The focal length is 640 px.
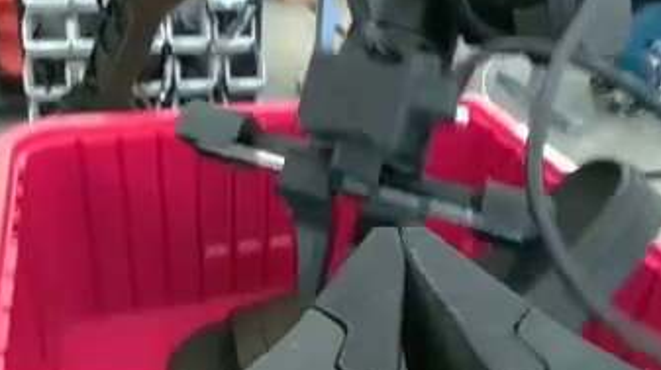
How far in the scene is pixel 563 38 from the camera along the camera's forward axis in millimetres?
280

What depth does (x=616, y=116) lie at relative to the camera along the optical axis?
10.356 ft

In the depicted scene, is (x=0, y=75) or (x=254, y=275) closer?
(x=254, y=275)

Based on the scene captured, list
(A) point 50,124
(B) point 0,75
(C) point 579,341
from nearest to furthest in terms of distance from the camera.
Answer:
(C) point 579,341
(A) point 50,124
(B) point 0,75

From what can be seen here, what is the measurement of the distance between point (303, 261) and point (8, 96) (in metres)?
2.502

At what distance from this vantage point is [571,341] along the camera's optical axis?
6.6 cm

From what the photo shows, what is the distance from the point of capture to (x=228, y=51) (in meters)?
2.269

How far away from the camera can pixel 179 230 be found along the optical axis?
57.6 centimetres

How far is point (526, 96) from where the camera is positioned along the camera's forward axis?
318.2cm

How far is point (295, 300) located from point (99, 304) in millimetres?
183

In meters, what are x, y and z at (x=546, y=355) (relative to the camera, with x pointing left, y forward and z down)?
(-0.021, 0.063, 0.017)

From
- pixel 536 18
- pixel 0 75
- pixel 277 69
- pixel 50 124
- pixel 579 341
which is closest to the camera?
pixel 579 341

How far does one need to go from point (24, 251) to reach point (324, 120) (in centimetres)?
23.4

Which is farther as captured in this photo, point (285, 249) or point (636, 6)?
point (636, 6)

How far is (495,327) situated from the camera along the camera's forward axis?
69mm

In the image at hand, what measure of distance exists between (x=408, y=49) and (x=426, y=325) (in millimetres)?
236

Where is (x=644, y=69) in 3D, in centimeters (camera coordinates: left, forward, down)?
(-153.9, 305.4, -56.8)

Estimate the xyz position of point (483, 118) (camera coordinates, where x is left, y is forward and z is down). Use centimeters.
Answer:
(-14.2, 58.6, -6.2)

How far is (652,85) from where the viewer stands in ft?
10.146

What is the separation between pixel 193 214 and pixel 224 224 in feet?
0.102

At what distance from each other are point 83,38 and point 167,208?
1842mm

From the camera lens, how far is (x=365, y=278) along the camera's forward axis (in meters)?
0.083

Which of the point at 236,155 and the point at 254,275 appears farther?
the point at 254,275
